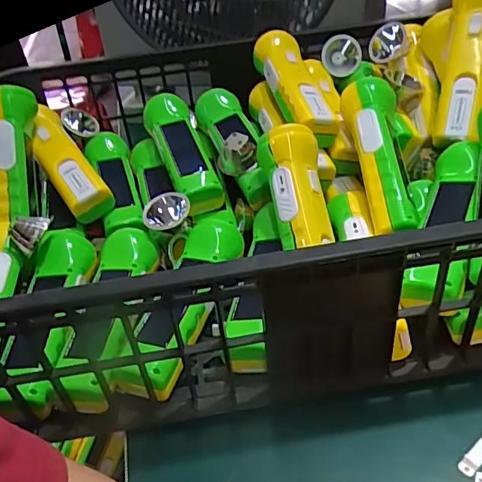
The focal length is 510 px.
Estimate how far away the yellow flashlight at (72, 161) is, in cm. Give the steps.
Opposite edges: (38, 105), (111, 210)
Physical size ≈ 13.0 cm
Apparent size = sqrt((111 - 38)^2 + (210 - 105)^2) = 128 px
Depth = focal length * physical size / apparent size = 510 * 13.0 / 128 = 51.8 cm
